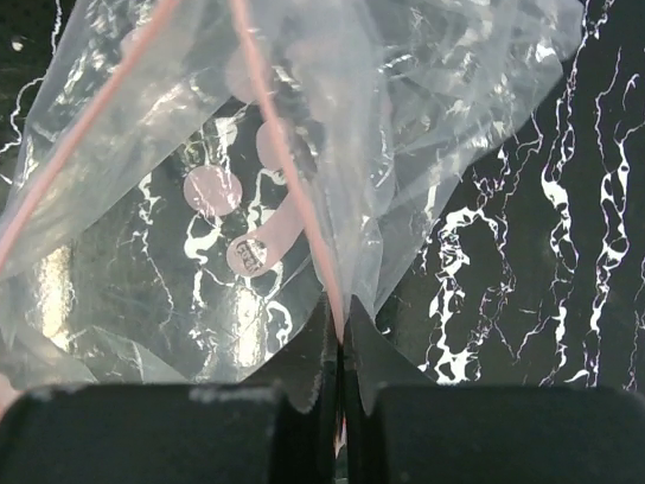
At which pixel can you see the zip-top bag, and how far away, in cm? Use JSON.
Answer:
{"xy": [435, 96], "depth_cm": 31.2}

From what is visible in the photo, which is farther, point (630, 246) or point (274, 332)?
point (630, 246)

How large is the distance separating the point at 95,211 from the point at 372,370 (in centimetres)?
25.6

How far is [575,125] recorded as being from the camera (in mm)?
339

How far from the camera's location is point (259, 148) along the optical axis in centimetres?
30.2

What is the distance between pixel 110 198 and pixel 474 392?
0.296 metres

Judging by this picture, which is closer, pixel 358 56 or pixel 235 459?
pixel 235 459

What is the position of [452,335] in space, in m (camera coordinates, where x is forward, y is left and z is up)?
(0.352, -0.100, -0.072)

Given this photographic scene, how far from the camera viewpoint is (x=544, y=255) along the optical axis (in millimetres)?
354

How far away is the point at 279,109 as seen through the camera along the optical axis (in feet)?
0.983

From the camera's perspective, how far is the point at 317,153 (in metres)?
0.310

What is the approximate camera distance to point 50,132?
0.915ft

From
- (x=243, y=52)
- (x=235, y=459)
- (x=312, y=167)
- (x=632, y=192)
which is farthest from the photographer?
(x=632, y=192)

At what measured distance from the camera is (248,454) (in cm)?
3.2

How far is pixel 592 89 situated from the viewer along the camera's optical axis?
336 mm

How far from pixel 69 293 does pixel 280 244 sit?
0.135 meters

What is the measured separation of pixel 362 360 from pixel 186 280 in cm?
23.7

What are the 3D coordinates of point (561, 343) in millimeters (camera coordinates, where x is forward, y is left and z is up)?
(372, -197, -84)
